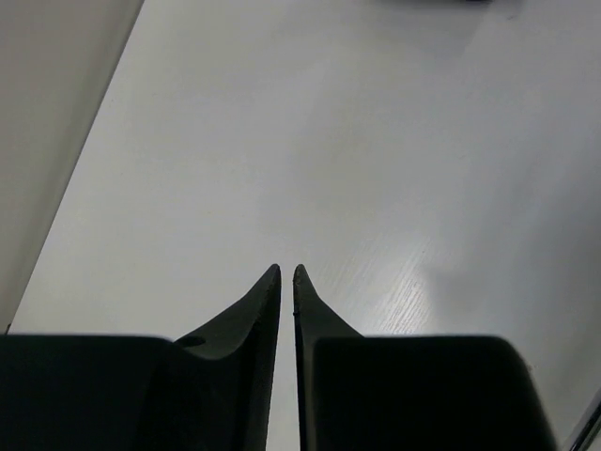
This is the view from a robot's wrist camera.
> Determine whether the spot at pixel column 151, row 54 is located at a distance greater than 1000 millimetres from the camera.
No
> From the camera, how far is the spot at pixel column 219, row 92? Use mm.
474 millimetres
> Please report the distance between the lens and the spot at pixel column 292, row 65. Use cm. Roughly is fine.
43 centimetres
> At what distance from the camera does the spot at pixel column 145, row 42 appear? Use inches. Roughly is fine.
21 inches
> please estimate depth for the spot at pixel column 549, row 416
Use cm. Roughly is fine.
3 centimetres
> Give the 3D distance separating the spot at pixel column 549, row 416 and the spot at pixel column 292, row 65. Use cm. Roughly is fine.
45 centimetres
